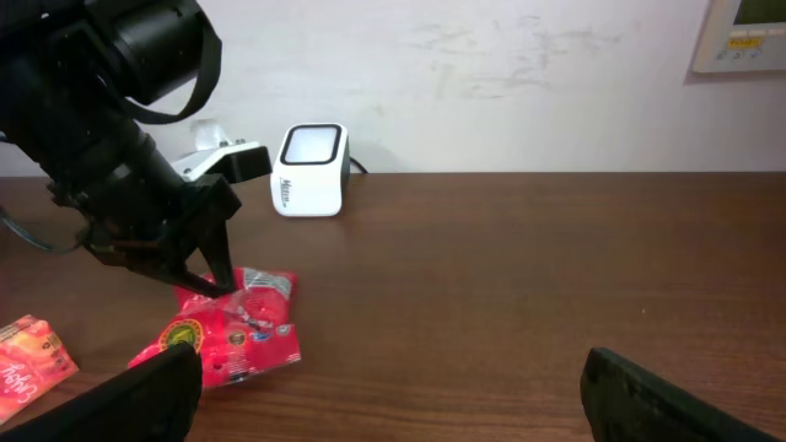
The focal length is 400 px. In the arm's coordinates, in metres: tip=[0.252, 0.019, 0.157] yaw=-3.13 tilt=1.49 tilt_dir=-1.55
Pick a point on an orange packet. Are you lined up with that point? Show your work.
Orange packet: pixel (37, 364)
Where the gripper would land if it went straight down: below the picture
Error right in the picture: about -0.262 m
Error up in the picture: about 0.128 m
Picture right, in the arm's axes = (cos(yaw), sin(yaw)) = (cos(-3.13), sin(-3.13)) = (-1.000, -0.012)
Picture up, in the arm's axes = (-sin(yaw), cos(yaw)) = (0.012, -1.000)
Move = error right * picture right + error up * picture up = -0.262 * (-1.000, -0.012) + 0.128 * (0.012, -1.000) = (0.264, -0.125) m
New position = tip + move = (0.252, 0.019) + (0.264, -0.125) = (0.516, -0.106) m
Length of the move = sqrt(0.264^2 + (-0.125)^2) = 0.292 m
Lined up (within 0.02 m)? 0.292 >= 0.02, so no
